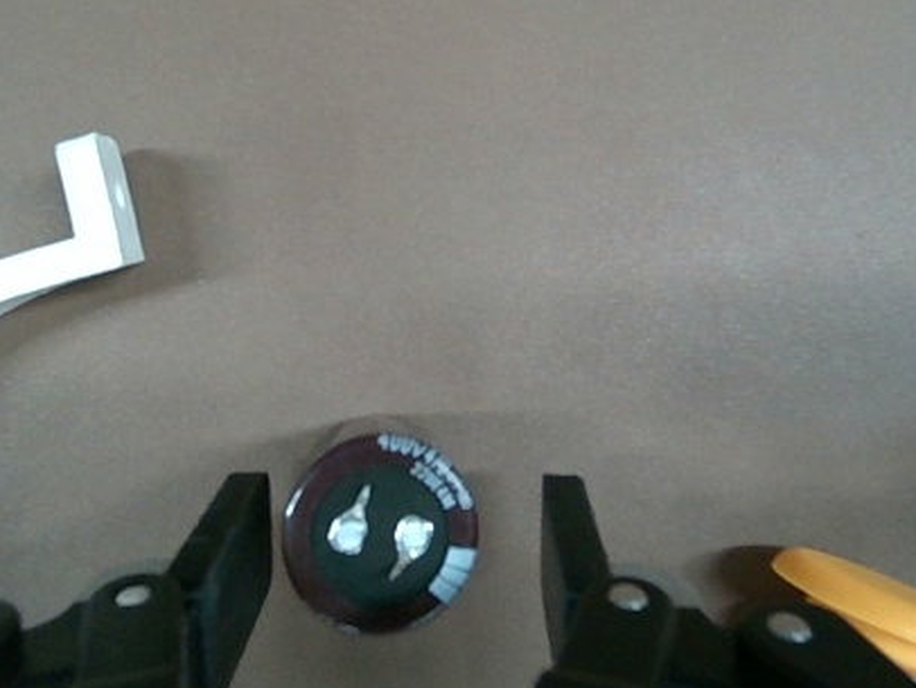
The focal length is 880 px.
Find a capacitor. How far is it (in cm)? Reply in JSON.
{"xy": [384, 533], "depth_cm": 13.3}
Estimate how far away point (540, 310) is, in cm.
18.4
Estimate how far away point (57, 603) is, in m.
0.165
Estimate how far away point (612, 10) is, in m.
0.195
